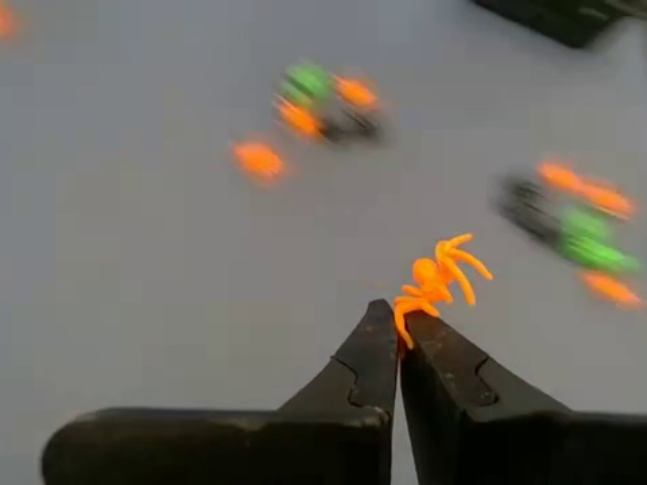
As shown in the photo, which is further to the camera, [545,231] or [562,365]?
[545,231]

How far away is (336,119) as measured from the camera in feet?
1.002

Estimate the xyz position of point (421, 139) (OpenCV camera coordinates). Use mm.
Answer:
(70, -74, 311)

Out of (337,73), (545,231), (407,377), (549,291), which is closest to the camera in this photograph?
(407,377)

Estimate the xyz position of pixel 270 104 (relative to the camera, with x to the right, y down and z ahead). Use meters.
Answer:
(-0.036, -0.095, 0.303)

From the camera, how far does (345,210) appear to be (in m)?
0.275

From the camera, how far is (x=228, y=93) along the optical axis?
301mm

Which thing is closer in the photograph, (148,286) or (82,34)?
(148,286)

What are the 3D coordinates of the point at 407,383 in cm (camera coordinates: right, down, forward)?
(1.7, 2.8, 8.4)

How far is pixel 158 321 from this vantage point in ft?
0.747

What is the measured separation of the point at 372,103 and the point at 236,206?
0.131 metres

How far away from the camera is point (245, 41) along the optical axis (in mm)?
325

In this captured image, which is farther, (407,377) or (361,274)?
(361,274)

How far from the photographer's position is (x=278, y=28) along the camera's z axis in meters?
0.336

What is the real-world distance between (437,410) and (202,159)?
240 millimetres

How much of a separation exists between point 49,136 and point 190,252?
4.49 inches

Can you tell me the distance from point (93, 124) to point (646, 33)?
50.6 cm

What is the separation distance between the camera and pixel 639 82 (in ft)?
1.264

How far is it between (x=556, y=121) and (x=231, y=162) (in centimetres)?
25.9

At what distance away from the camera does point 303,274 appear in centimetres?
25.2

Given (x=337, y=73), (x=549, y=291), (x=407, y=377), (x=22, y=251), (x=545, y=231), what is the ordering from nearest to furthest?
(x=407, y=377)
(x=22, y=251)
(x=549, y=291)
(x=545, y=231)
(x=337, y=73)

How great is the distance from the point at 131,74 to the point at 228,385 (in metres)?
0.214

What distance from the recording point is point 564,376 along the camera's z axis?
250 millimetres
